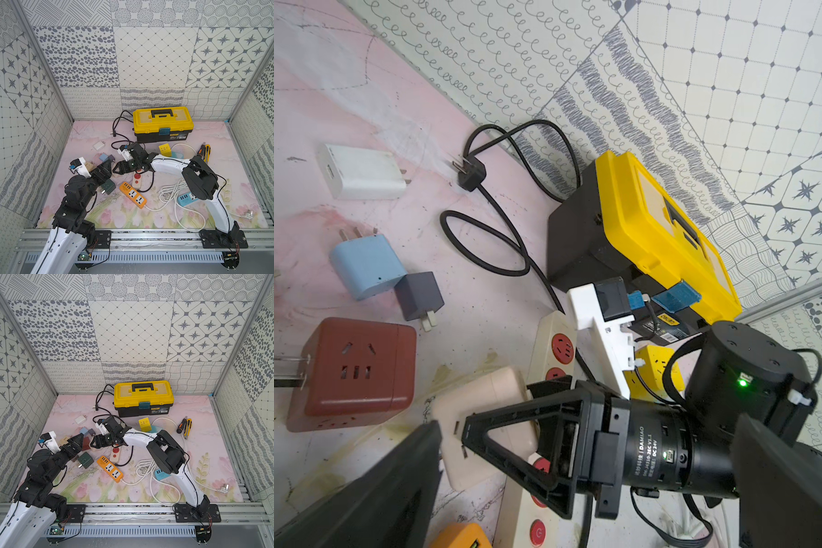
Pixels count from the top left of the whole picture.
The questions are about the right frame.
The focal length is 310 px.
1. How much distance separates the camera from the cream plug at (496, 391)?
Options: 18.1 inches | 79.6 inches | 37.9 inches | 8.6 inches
8.6 inches
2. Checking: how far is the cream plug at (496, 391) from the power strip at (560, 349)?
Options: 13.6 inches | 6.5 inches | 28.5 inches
6.5 inches
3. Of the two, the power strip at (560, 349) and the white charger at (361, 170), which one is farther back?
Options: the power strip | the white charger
the power strip
